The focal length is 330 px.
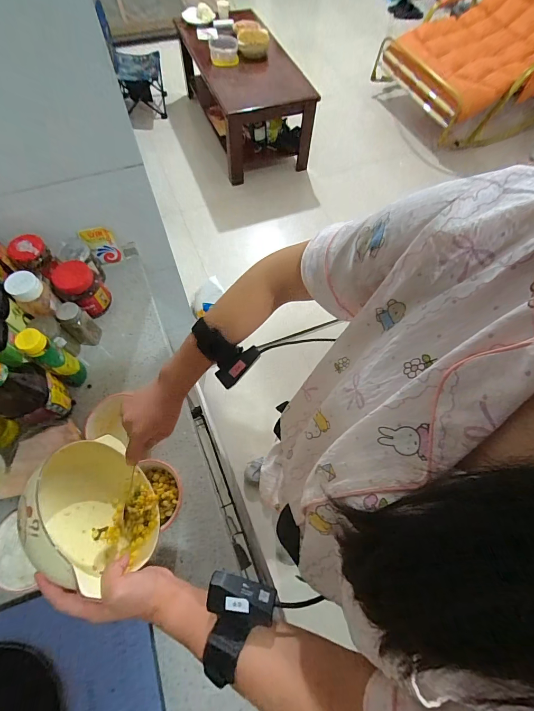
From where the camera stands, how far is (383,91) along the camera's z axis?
2.061 m

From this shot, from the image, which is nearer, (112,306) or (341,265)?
(341,265)

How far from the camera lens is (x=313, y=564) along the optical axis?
0.352 metres

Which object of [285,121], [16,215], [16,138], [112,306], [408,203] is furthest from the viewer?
[285,121]

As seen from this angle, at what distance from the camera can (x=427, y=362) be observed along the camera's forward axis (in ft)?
0.790

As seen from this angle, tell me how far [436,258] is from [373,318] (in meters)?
0.086

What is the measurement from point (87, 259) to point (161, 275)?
0.768 feet

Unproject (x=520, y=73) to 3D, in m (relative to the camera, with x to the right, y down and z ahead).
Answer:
(1.323, -1.475, 1.725)

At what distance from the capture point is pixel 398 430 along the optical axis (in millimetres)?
243

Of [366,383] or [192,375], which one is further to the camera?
[192,375]

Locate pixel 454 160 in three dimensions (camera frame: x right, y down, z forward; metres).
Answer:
(1.116, -1.163, 1.968)

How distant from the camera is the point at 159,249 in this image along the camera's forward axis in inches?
33.61

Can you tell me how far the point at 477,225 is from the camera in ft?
0.710

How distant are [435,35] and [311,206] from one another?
115.6cm

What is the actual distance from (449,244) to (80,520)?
0.534 metres

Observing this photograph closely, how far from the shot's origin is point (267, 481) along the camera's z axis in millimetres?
492

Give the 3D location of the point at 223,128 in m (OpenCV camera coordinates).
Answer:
(-0.266, -1.387, 2.014)

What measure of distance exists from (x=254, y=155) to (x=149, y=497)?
1937 mm

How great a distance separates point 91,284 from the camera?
26.30 inches

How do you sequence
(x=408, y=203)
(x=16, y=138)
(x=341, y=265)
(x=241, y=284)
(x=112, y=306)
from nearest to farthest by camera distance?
(x=408, y=203) → (x=341, y=265) → (x=241, y=284) → (x=16, y=138) → (x=112, y=306)

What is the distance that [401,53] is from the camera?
199.7 cm

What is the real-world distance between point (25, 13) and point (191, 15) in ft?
6.584
